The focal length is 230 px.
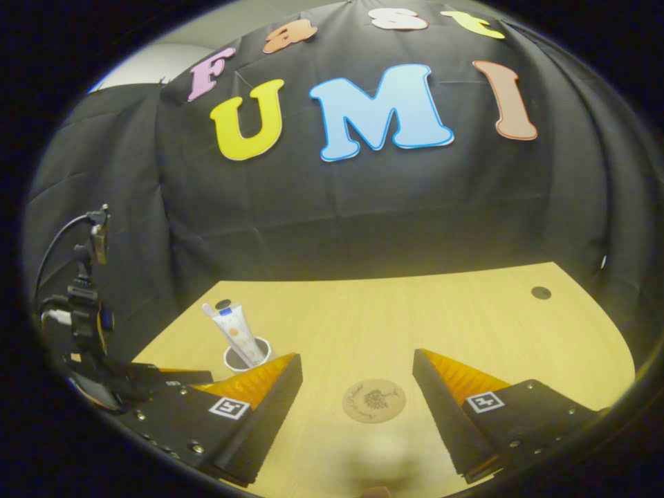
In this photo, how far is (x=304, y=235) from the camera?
68.0 centimetres

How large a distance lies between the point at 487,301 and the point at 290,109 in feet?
2.539

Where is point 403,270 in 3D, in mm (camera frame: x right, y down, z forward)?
(208, 72, 620)

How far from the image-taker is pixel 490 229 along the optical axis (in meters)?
0.483

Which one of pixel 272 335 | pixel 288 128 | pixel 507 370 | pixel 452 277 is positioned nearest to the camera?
pixel 507 370

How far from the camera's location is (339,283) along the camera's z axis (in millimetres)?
601

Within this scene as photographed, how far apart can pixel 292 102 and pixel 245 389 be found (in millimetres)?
729

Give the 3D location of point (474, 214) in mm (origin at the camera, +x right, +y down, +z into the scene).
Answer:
(367, -107, 486)

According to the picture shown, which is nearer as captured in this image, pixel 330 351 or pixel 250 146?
pixel 330 351

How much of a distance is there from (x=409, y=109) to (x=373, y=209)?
0.330m

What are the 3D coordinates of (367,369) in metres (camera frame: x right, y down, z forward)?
(0.054, 0.225, 0.311)

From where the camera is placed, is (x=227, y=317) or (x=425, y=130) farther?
(x=425, y=130)

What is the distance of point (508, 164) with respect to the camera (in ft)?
1.296

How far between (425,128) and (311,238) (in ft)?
1.590

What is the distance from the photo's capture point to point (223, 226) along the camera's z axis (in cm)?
75.8

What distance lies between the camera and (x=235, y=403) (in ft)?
0.229

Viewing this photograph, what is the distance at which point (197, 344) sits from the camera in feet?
1.396

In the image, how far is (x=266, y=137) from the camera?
1.937 ft

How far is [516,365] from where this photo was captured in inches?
8.15

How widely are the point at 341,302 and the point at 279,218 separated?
1.166ft

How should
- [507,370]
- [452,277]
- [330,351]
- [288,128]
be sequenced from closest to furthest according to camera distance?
[507,370]
[330,351]
[452,277]
[288,128]

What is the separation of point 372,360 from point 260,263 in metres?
0.572

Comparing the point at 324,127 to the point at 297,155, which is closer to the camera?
the point at 324,127
